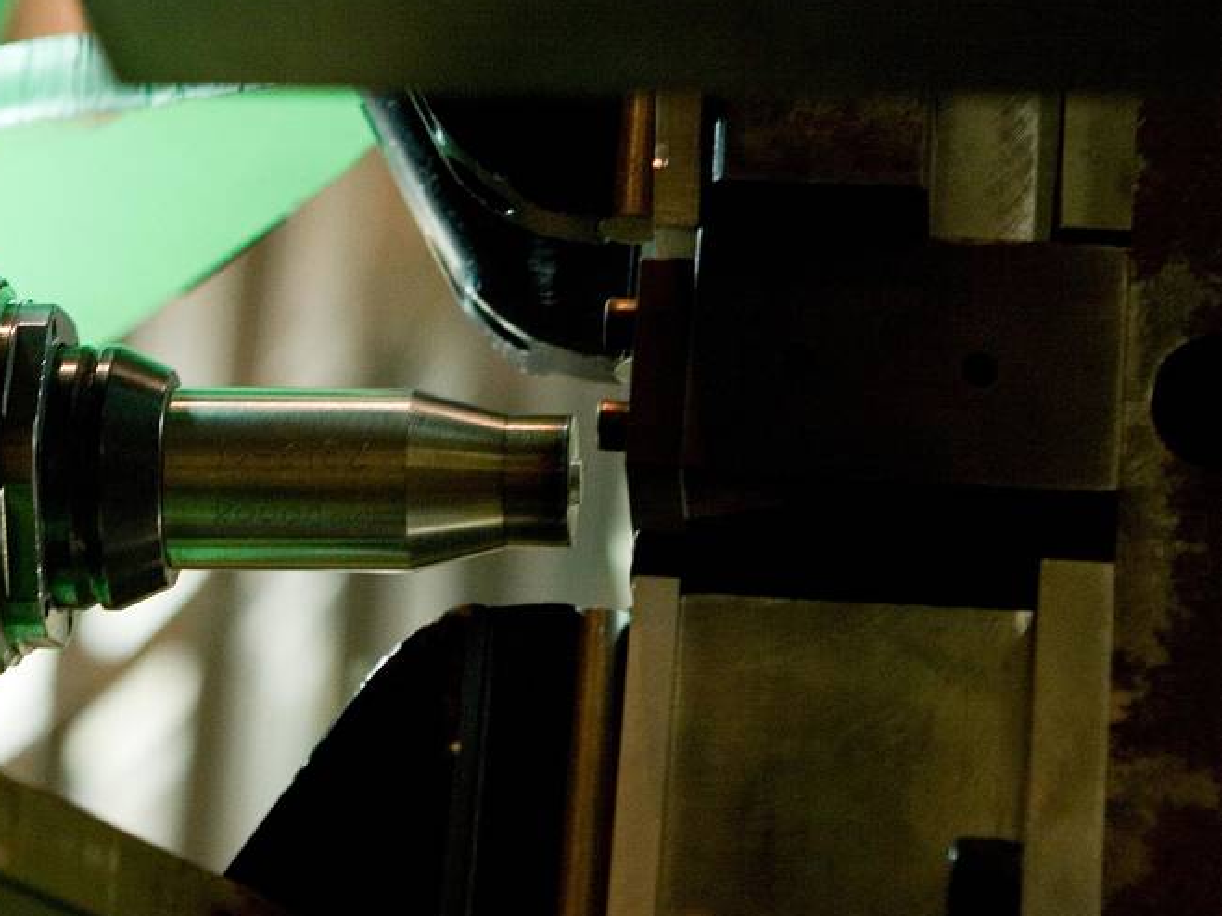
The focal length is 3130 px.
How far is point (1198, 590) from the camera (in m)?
0.66
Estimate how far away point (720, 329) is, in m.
0.67
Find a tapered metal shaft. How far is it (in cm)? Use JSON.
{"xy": [356, 479], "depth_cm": 74.0}
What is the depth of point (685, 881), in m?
0.66
